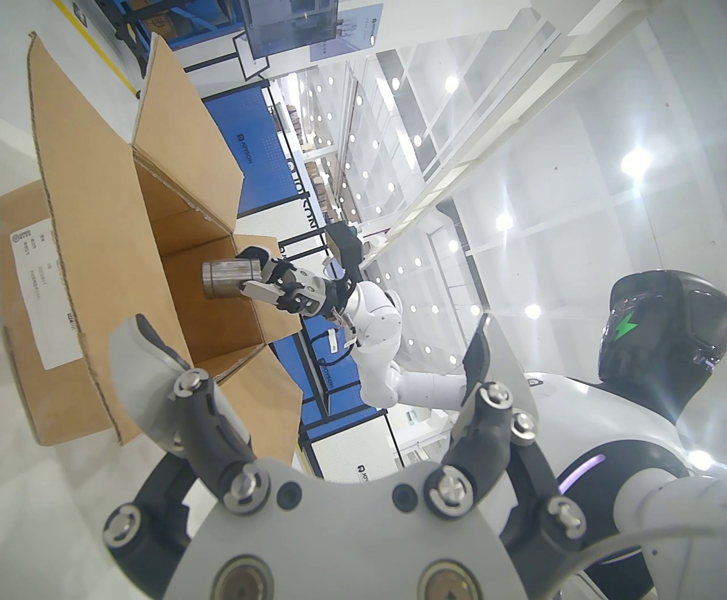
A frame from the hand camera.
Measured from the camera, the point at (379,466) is 10.7ft away.
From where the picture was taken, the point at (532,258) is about 15.2ft away.
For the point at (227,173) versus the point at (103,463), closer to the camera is the point at (103,463).
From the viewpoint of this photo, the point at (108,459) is 0.9ft away.
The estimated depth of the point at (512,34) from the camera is 11.0ft.
